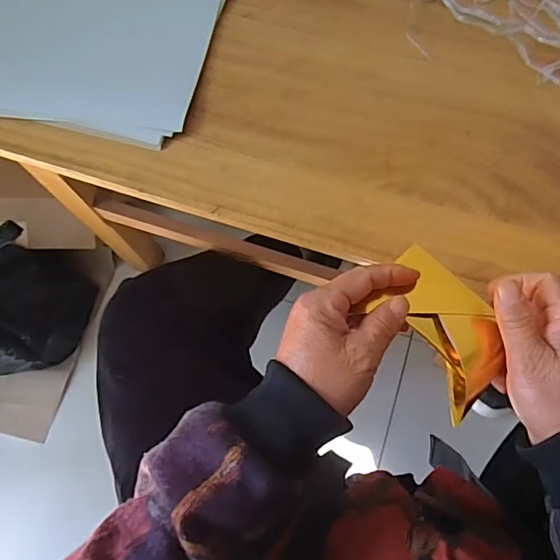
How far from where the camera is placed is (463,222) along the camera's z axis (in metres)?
0.432

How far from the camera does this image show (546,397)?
28.8 centimetres

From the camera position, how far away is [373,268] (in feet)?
1.070

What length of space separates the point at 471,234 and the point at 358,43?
22.3cm

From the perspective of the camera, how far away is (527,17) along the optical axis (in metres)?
0.478

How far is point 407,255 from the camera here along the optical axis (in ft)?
1.155

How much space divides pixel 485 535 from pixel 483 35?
44.0cm

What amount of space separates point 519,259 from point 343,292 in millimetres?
197

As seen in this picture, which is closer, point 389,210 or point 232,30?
point 389,210

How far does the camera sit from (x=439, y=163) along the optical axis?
45.0 cm

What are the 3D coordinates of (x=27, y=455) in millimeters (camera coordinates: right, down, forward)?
(-385, 271, 877)

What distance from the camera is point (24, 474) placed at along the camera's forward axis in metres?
0.875

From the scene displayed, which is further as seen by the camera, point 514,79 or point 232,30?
point 232,30

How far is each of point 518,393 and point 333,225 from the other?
208 mm

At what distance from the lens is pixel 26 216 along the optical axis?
3.025ft

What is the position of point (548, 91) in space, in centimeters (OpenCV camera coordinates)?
(25.6, -17.9, 46.1)

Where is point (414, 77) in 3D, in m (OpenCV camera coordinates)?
(0.132, -0.196, 0.482)

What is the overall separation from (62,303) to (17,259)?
9.5cm

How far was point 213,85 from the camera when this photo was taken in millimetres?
501

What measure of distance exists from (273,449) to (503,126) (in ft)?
1.188
